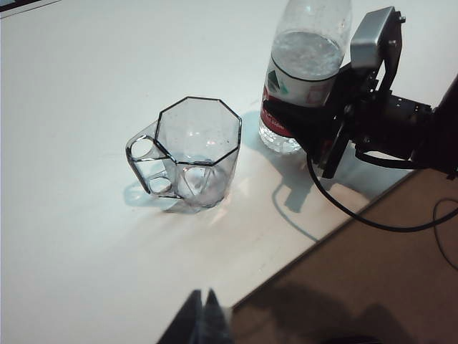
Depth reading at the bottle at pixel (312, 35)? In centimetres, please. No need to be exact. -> approx. 28 cm
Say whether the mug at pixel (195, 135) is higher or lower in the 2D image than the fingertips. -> higher
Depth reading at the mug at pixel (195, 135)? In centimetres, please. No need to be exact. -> approx. 35 cm
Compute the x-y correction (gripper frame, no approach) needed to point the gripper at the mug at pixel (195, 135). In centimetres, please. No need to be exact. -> 4 cm left, 5 cm down
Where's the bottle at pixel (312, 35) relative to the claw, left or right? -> right
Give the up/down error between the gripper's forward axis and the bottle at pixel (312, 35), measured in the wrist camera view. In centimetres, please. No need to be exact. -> 5 cm up
